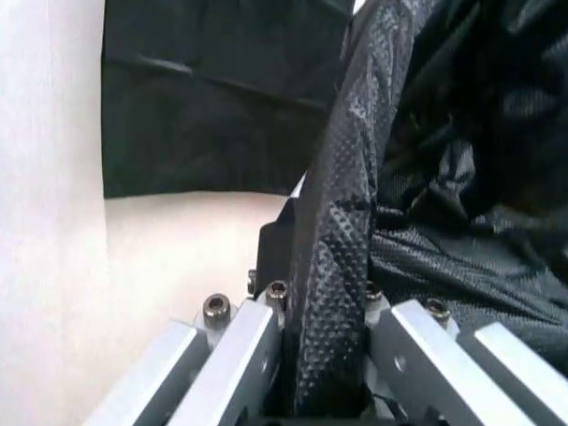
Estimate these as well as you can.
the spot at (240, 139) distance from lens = 16.4 in.
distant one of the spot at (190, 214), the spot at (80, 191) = The spot at (190, 214).
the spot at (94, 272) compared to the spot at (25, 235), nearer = The spot at (25, 235).
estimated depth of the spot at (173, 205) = 16.8 in.
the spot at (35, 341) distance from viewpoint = 15.6 in.
